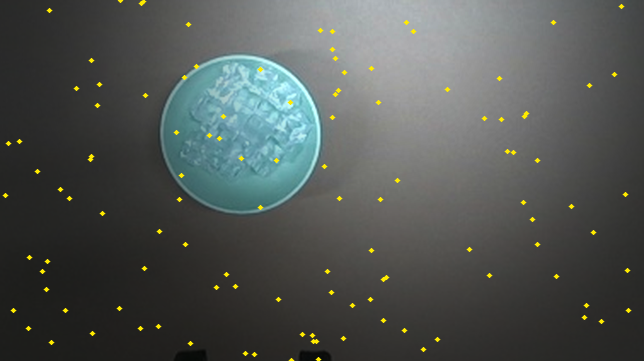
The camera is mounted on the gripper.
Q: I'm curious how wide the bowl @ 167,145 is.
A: 13.7 cm
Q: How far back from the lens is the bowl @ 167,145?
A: 56.1 cm
